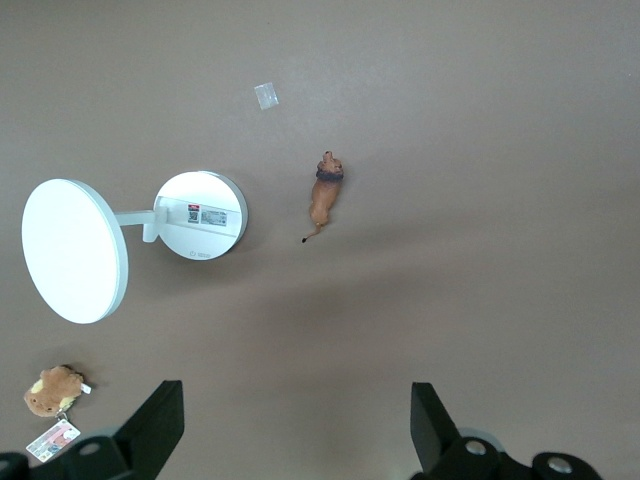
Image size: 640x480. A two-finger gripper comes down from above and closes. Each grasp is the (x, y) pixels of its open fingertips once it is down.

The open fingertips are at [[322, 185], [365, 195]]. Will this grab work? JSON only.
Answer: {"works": false, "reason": "finger_hits_object"}

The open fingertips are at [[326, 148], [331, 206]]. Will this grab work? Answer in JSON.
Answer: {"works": false, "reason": "slips"}

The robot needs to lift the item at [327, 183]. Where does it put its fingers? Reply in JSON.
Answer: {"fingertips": [[310, 177], [345, 184]]}

